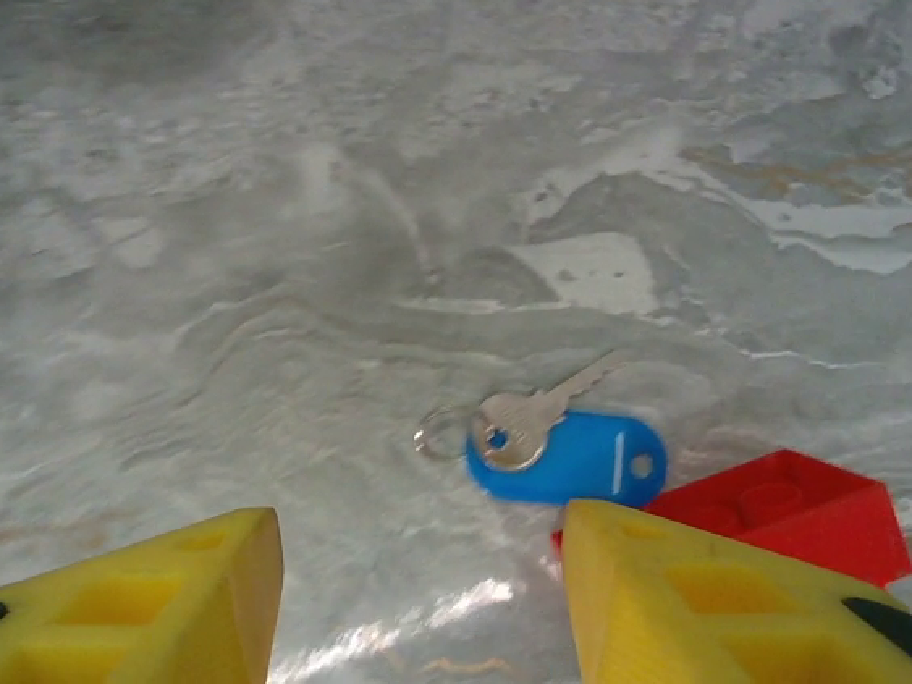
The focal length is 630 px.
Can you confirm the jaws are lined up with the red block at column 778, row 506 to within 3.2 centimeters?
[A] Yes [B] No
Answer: B
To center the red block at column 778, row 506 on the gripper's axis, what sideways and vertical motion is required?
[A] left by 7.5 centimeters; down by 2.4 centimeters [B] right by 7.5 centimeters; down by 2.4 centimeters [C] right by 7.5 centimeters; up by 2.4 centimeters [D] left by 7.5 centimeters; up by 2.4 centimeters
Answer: B
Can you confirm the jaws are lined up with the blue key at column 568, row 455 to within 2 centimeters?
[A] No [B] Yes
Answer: A
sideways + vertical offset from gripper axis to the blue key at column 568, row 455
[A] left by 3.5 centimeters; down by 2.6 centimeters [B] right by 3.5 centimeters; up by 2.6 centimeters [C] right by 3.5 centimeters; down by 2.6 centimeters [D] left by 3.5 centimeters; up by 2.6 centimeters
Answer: C
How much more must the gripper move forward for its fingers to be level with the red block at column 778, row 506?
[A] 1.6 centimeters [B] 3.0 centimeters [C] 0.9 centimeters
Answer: B
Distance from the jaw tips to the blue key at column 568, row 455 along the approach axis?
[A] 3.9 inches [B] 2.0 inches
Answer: B
